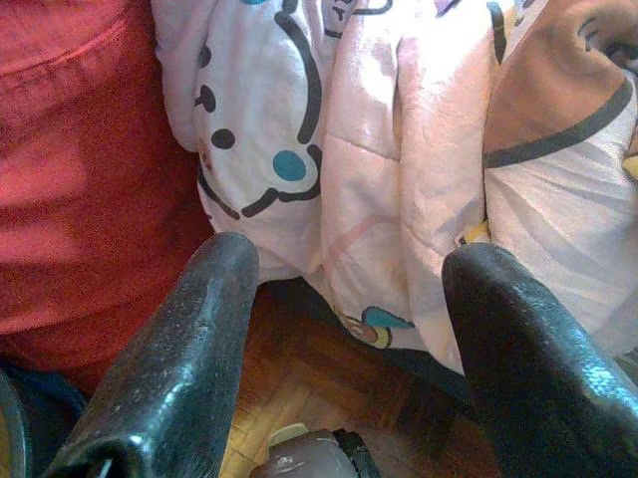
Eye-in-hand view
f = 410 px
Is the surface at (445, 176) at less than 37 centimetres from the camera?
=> Yes.
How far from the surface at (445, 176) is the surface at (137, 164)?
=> 26.3 centimetres.
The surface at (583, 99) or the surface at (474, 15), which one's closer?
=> The surface at (583, 99).
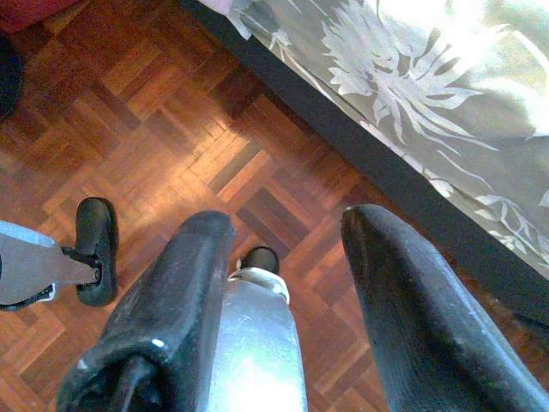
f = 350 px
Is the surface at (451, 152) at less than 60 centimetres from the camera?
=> Yes.
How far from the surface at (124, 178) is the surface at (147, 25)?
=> 30.4 centimetres.
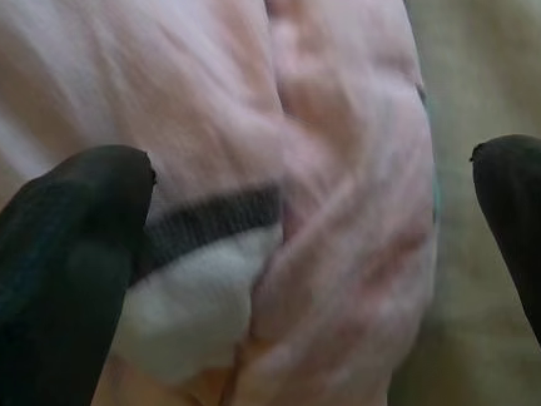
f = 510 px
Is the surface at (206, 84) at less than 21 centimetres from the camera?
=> Yes.
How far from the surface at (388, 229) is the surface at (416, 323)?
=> 2.5 centimetres.
